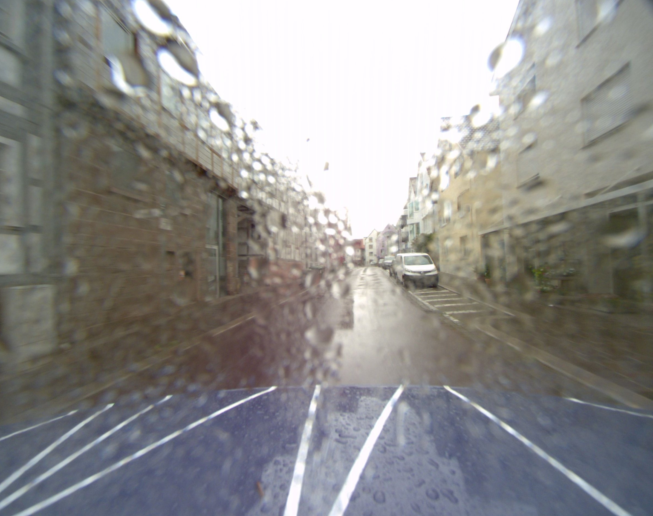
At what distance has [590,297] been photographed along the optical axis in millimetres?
6873

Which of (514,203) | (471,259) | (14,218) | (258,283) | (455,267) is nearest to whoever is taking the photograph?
(14,218)

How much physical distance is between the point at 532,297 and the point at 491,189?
8462 millimetres

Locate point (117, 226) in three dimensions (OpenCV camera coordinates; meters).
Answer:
(-4.67, -0.69, 5.39)

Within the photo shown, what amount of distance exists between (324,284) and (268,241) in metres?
5.23

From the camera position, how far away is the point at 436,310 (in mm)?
8543

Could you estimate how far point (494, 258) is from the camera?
12979 mm

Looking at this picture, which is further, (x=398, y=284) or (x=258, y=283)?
(x=398, y=284)

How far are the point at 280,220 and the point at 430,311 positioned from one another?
11.3 m

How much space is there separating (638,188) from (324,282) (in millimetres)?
13829

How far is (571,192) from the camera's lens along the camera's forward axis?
7.42 meters

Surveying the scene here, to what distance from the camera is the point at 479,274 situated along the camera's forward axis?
530 inches

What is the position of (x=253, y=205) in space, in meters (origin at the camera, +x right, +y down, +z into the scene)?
(-3.74, -2.66, 12.53)

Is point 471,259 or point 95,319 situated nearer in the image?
point 95,319

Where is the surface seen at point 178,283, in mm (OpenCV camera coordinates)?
(-4561, 783, 7446)

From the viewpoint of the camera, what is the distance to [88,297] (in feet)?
15.6

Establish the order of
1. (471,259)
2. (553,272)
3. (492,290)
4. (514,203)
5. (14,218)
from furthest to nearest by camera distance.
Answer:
(471,259)
(492,290)
(514,203)
(553,272)
(14,218)

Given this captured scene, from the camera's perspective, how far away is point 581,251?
7.10 m

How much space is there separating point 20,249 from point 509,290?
13.8 meters

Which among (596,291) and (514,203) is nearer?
(596,291)

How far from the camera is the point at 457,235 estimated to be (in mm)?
17816

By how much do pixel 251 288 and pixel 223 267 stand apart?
3.52 metres

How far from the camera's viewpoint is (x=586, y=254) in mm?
6934
